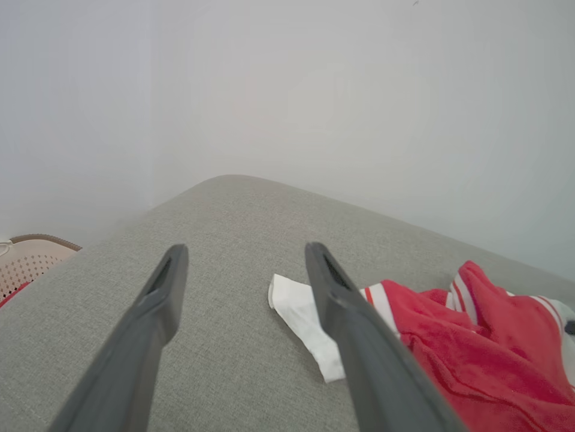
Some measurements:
Query: depth of the surface at (517, 374)
Answer in m. Answer in a sentence.
Result: From where the picture was taken, the surface at (517, 374) is about 0.223m away.
Query: closer to camera: the surface at (156, 143) or the surface at (90, 21)? Answer in a sentence.
Result: Comparing the surface at (156, 143) and the surface at (90, 21), the smaller distance from the camera belongs to the surface at (90, 21).
Query: What's the range from the camera to the surface at (277, 402)? Answer in m. Answer in a sentence.
Result: The distance from the camera to the surface at (277, 402) is 0.220m.
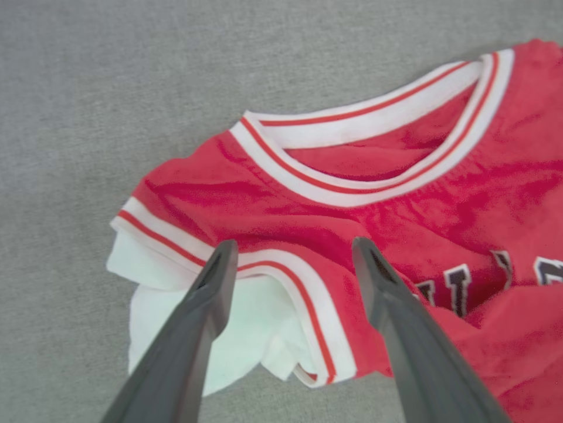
Query: depth of the surface at (170, 81)
Answer in m. Answer in a sentence.
Result: From where the picture was taken, the surface at (170, 81) is about 0.169m away.
Query: closer to camera: the surface at (497, 247) or the surface at (65, 274)? Answer in a sentence.
Result: Comparing the surface at (497, 247) and the surface at (65, 274), the smaller distance from the camera belongs to the surface at (497, 247).
Query: What's the range from the camera to the surface at (363, 108)? Answer in m. Answer in a sentence.
Result: The distance from the camera to the surface at (363, 108) is 0.166m.
